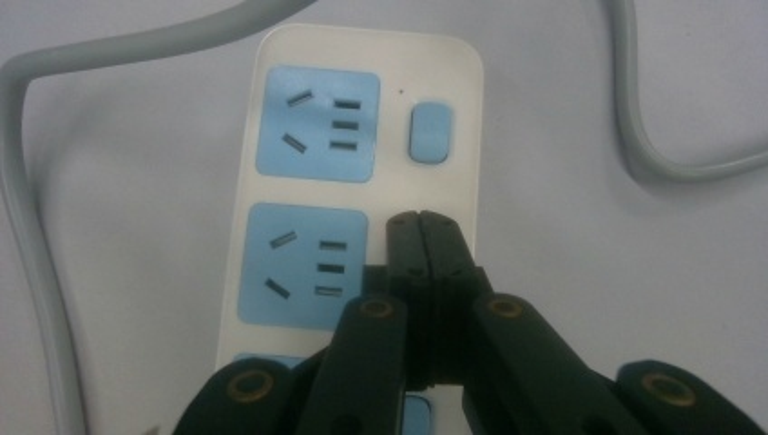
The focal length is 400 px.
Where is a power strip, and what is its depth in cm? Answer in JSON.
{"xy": [361, 145], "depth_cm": 11.5}
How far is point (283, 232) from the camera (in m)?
0.112
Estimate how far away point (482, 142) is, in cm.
14.6
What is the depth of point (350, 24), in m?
0.150
